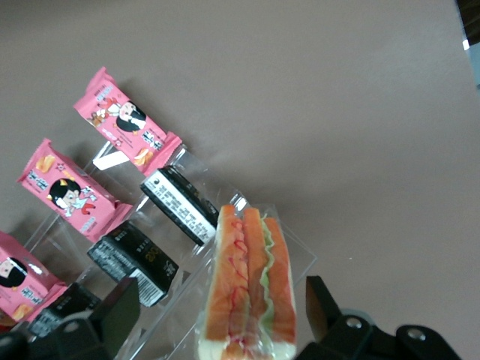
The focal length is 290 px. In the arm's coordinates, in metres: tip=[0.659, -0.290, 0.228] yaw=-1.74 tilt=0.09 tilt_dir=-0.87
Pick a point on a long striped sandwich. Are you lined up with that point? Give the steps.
Long striped sandwich: at (250, 316)
Going straight down, the gripper lands at: (225, 268)
Gap right in the image ≈ 0.013 m
Gap up in the image ≈ -0.018 m
Image right, in the arm's axes = (cos(yaw), sin(yaw)) = (cos(-1.74), sin(-1.74)) = (-0.168, -0.986)
Image up, in the arm's axes = (-sin(yaw), cos(yaw)) = (0.986, -0.168)
Move = gap right × image right + gap up × image up = 0.013 × (-0.168, -0.986) + (-0.018) × (0.986, -0.168) = (-0.020, -0.010) m
New position = tip + move = (0.659, -0.290) + (-0.020, -0.010) = (0.639, -0.300) m
Distance to move = √((-0.020)² + (-0.010)²) = 0.022 m
Lined up (within 0.02 m)? 0.022 ≥ 0.02, so no
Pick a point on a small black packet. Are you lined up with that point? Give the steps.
Small black packet: at (124, 253)
Going straight down, the gripper lands at: (225, 268)
Gap right in the image ≈ -0.086 m
Gap up in the image ≈ -0.012 m, ignoring height (the point only appears above the landing spot because of the viewpoint)
Image right, in the arm's axes = (cos(yaw), sin(yaw)) = (cos(-1.74), sin(-1.74)) = (-0.168, -0.986)
Image up, in the arm's axes = (-sin(yaw), cos(yaw)) = (0.986, -0.168)
Move = gap right × image right + gap up × image up = -0.086 × (-0.168, -0.986) + (-0.012) × (0.986, -0.168) = (0.003, 0.087) m
New position = tip + move = (0.659, -0.290) + (0.003, 0.087) = (0.662, -0.203) m
Distance to move = √(0.003² + 0.087²) = 0.087 m
Lined up (within 0.02 m)? 0.087 ≥ 0.02, so no
